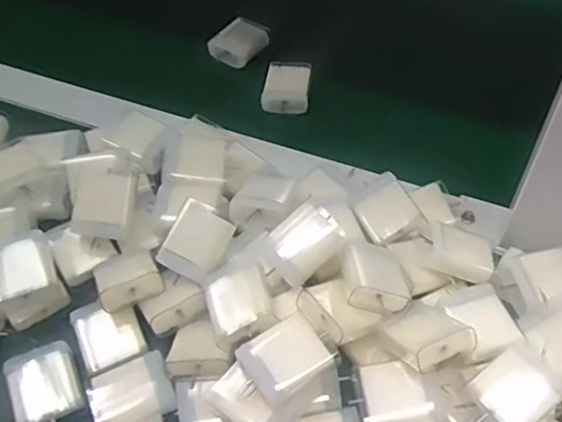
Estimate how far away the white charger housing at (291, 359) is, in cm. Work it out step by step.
Edge pixels: (253, 384), (317, 334)
True size ≈ 5.1 cm
Size in the image = √((317 - 253)² + (384 - 334)²) = 81 px
Focal length ≈ 600 px
Depth = focal length · true size / size in the image = 600 · 5.1 / 81 = 37.8 cm
